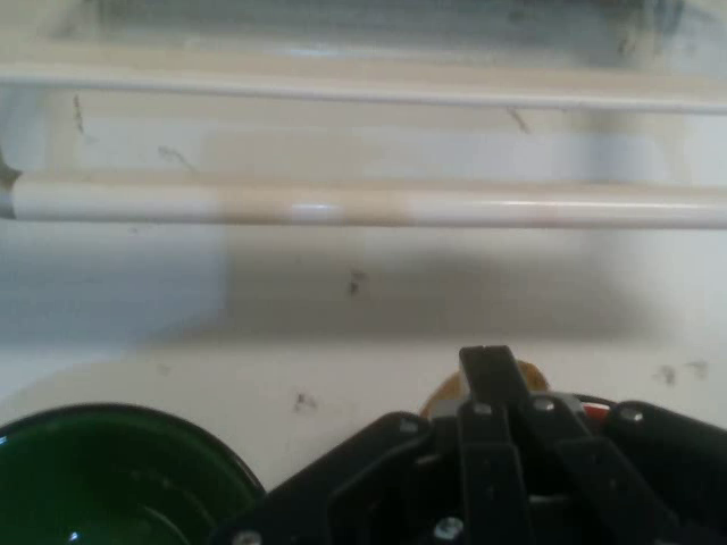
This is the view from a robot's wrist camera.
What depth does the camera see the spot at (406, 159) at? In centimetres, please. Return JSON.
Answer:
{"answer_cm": 42.5}
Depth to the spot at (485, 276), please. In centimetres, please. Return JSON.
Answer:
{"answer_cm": 39.0}
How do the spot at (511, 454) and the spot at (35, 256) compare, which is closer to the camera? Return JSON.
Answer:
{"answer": "spot at (511, 454)"}
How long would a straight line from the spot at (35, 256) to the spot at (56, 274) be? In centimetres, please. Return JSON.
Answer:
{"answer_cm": 1.6}
